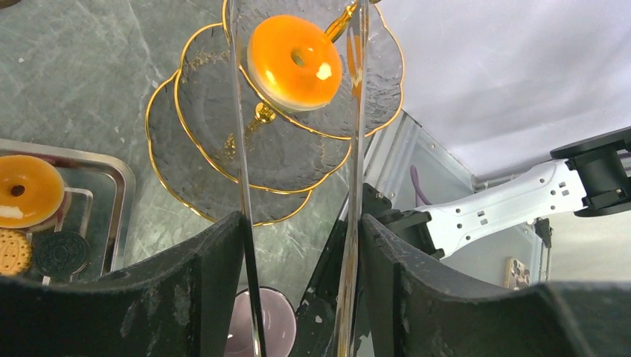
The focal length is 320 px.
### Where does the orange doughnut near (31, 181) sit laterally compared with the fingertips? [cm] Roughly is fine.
Left 27 centimeters.

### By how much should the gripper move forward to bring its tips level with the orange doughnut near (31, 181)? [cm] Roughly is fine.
11 centimeters.

